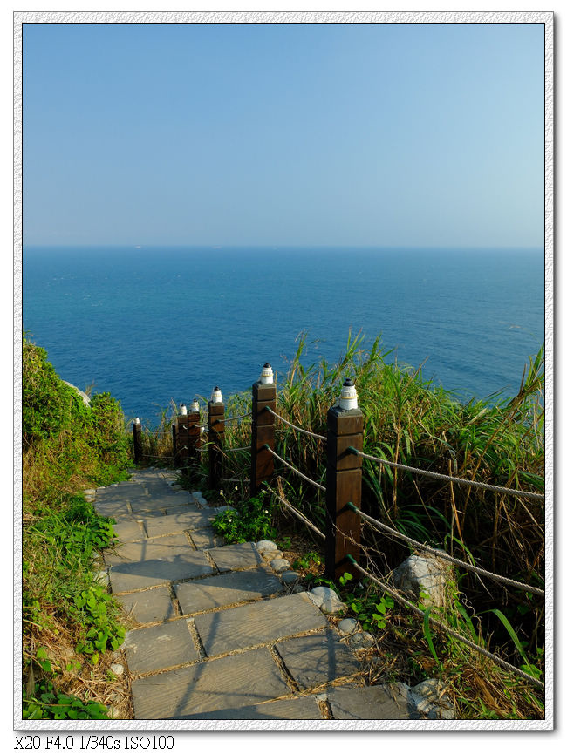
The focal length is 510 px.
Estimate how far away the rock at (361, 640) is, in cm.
250.2
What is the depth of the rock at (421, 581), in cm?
268.0
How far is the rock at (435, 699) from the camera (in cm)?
209.0
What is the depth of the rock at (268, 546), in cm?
361.7
